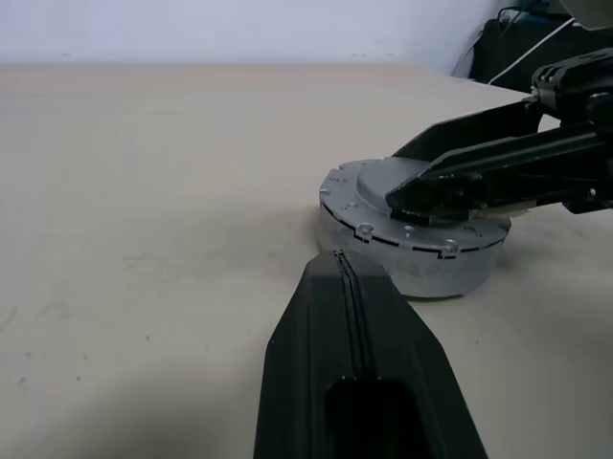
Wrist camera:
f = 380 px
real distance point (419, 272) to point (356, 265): 3 in
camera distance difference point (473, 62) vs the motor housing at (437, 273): 32 in
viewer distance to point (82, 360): 5 in
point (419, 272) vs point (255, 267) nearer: point (419, 272)
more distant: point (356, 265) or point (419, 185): point (419, 185)
